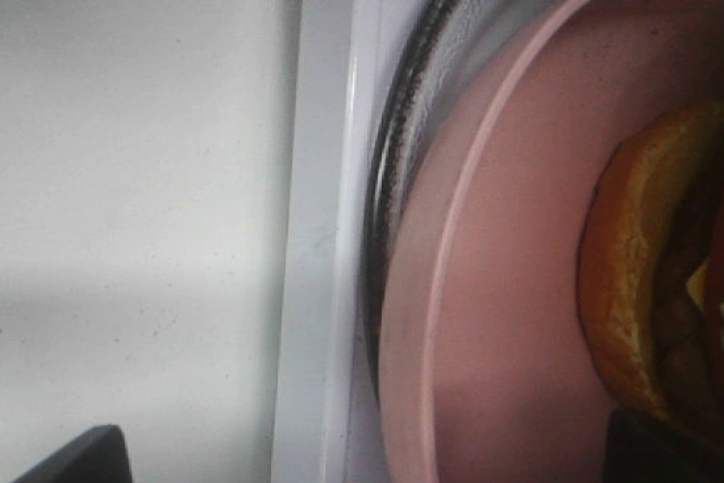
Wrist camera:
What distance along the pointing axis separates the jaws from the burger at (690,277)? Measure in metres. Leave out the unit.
0.062
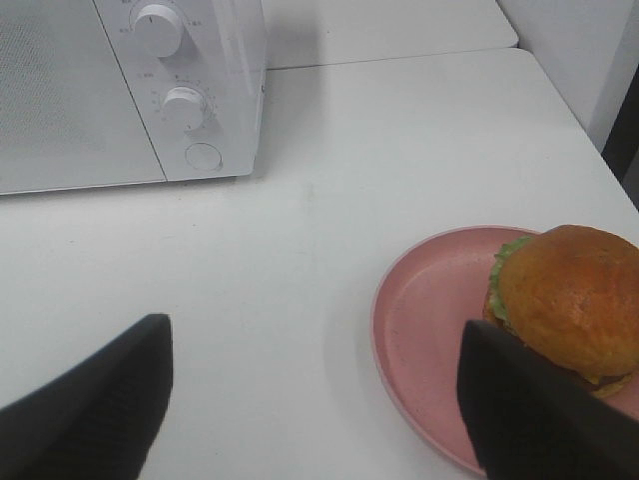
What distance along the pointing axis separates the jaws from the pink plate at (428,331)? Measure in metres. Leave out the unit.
0.230
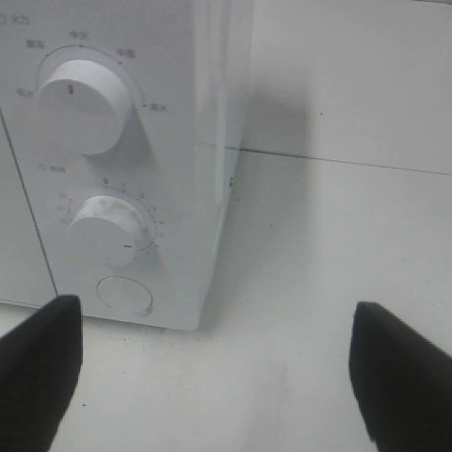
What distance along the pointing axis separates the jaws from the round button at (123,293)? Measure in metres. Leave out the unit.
0.150
